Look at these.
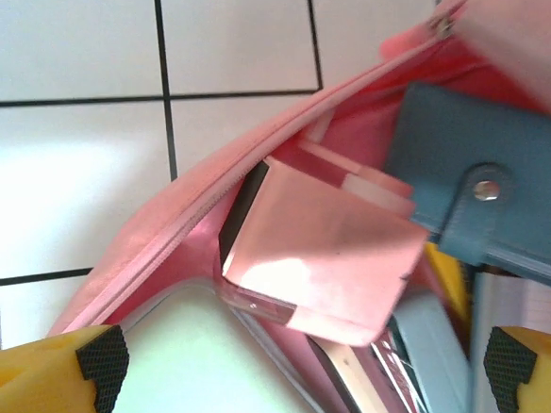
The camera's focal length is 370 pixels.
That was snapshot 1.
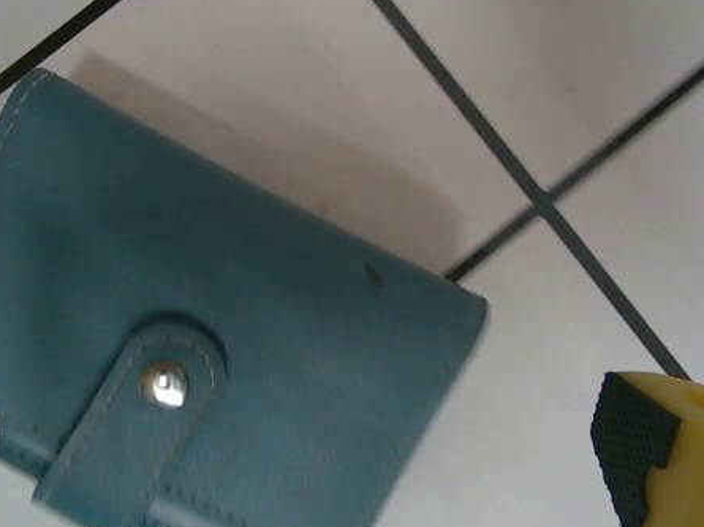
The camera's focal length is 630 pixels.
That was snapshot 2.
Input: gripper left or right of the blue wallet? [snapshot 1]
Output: left
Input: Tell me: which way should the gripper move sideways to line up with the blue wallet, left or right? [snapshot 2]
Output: left
